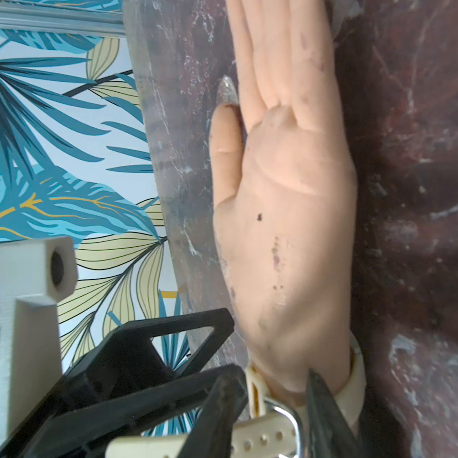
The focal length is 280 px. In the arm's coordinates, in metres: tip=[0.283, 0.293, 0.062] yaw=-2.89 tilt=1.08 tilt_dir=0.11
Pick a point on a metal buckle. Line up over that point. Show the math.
Metal buckle: pixel (297, 420)
Where the gripper would land: (294, 376)
Offset right in the image ≈ 0.006 m
Offset up in the image ≈ -0.011 m
Image right, in the arm's axes = (cos(yaw), sin(yaw)) = (cos(-2.89), sin(-2.89)) = (-0.969, -0.249)
Image up, in the arm's axes = (-sin(yaw), cos(yaw)) = (0.249, -0.969)
Move = offset right · image right + offset up · image up = 0.006 · (-0.969, -0.249) + (-0.011) · (0.249, -0.969) = (-0.009, 0.009) m
New position = tip + move = (0.283, 0.293) + (-0.009, 0.009) = (0.274, 0.302) m
Length of the move = √((-0.009)² + 0.009²) = 0.013 m
Already lined up (within 0.02 m)? 0.013 < 0.02, so yes
